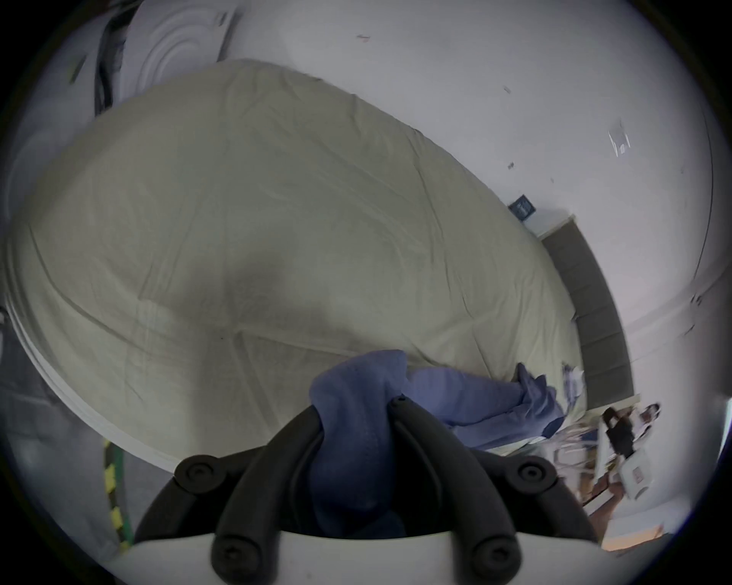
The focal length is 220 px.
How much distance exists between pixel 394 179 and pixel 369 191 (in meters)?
0.106

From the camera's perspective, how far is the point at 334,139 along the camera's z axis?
409 millimetres

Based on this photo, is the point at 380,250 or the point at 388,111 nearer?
the point at 380,250

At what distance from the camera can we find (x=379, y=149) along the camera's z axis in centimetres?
47.7

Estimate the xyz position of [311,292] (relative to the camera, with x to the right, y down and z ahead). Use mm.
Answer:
(-62, -1, 243)

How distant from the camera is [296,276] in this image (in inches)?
9.55

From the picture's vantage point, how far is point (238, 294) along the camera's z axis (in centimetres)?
20.4

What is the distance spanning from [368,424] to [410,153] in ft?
2.302

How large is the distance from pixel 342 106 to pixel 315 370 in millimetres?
790

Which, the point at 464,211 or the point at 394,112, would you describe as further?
the point at 394,112

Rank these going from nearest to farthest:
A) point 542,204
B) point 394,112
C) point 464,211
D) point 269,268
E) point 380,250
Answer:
1. point 269,268
2. point 380,250
3. point 464,211
4. point 394,112
5. point 542,204

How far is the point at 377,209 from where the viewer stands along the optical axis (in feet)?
1.165

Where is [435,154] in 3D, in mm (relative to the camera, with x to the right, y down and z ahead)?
(264, -532, 694)

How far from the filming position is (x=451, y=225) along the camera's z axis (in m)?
0.456

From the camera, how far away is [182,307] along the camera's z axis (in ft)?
0.553

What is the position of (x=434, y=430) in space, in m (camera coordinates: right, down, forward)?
(0.024, 0.049, 0.065)

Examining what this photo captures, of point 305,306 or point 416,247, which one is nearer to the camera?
point 305,306

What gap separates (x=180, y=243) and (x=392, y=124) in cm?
82.8

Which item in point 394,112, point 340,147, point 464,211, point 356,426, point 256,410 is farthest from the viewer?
point 394,112

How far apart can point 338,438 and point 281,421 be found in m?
0.139

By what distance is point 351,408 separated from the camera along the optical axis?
8.0 cm

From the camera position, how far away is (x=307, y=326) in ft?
0.739

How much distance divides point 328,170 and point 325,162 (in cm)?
2.4
